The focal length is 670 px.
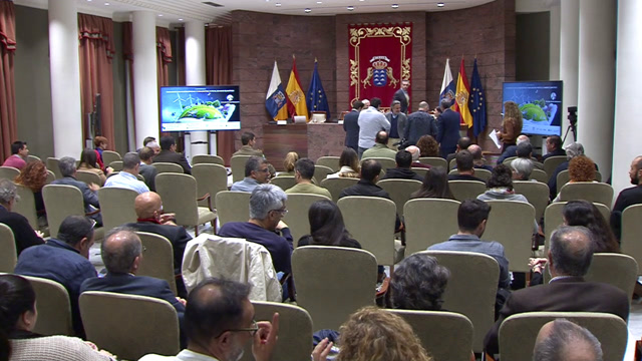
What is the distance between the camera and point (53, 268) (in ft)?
11.3

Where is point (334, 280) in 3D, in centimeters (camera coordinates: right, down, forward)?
(7, 55, 368)

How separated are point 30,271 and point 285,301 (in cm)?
153

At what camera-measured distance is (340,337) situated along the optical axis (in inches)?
76.2

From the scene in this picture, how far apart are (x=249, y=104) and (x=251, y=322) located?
13.7 meters

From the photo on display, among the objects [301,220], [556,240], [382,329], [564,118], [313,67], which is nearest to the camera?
[382,329]

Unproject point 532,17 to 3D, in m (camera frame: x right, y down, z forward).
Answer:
(4.46, -3.44, 14.20)

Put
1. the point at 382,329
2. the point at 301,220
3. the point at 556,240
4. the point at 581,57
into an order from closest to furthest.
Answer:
the point at 382,329 < the point at 556,240 < the point at 301,220 < the point at 581,57

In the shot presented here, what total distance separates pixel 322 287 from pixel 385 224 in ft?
5.27

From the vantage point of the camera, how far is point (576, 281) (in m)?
3.04

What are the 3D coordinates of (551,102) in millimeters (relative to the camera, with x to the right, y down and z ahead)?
(3867, -1306, 11305)

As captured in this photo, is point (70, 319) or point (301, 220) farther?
point (301, 220)

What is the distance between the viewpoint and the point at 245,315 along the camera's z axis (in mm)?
2211

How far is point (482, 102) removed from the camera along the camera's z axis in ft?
47.1

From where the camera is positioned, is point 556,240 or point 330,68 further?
point 330,68

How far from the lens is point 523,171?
6551mm

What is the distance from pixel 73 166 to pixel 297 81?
9.52 meters

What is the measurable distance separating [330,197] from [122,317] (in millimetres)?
3177

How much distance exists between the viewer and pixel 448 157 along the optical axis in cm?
891

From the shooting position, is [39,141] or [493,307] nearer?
[493,307]

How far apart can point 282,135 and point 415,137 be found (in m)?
4.63

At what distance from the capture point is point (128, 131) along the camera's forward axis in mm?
15148

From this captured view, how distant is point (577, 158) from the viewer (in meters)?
6.02
